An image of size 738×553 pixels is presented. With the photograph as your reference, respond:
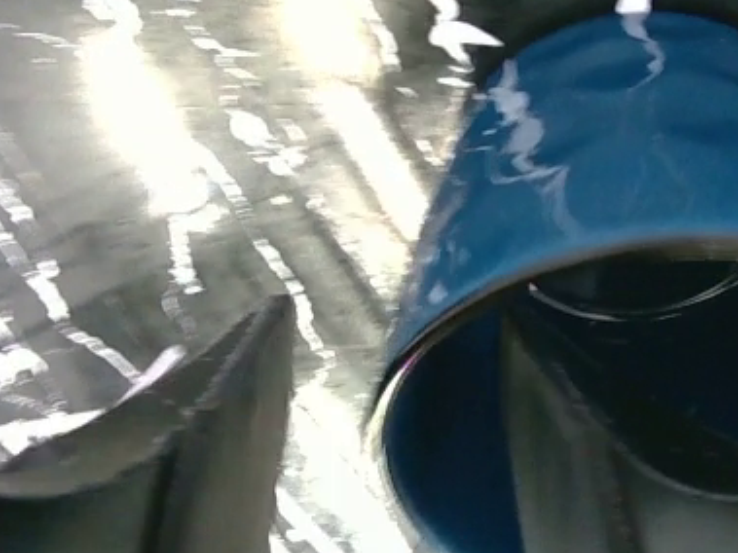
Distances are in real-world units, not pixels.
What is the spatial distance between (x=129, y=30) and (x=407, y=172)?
7.3 centimetres

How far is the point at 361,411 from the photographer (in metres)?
0.244

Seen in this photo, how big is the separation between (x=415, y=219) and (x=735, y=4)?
87 millimetres

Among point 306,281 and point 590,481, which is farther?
point 306,281

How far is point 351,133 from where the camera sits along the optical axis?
18.1cm

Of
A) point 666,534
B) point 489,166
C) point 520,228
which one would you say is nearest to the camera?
point 666,534

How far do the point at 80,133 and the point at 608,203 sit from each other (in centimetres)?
14.9

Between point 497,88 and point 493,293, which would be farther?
point 497,88

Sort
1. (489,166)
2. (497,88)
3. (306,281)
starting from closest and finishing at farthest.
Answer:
1. (489,166)
2. (497,88)
3. (306,281)

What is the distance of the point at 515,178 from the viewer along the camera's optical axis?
0.111 meters

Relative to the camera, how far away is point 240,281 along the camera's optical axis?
0.219m

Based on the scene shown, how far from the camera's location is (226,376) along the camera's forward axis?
104 millimetres

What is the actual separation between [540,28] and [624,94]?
47 millimetres

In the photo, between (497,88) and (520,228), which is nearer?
(520,228)

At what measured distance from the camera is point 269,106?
0.181 meters

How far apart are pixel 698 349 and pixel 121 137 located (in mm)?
150

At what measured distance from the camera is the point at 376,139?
181mm

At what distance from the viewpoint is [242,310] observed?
8.89 inches

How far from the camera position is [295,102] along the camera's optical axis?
17.9 centimetres

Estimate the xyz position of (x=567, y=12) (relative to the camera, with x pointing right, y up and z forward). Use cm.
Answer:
(4.1, 5.5, 15.3)

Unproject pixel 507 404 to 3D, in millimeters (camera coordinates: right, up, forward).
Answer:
(24, -22, 134)

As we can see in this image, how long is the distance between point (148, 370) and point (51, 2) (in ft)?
0.397

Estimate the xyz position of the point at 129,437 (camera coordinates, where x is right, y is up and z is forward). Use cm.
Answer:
(-2.6, -1.7, 8.5)
